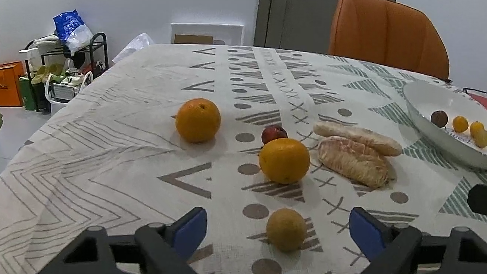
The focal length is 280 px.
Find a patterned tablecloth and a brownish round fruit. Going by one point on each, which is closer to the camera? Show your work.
Patterned tablecloth: at (96, 135), depth ≈ 22.8 cm
Brownish round fruit: at (286, 229), depth ≈ 16.1 cm
Comparison: 16.1 < 22.8
Closer: brownish round fruit
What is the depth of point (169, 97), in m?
0.311
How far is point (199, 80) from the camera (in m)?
0.360
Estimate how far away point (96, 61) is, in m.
1.509
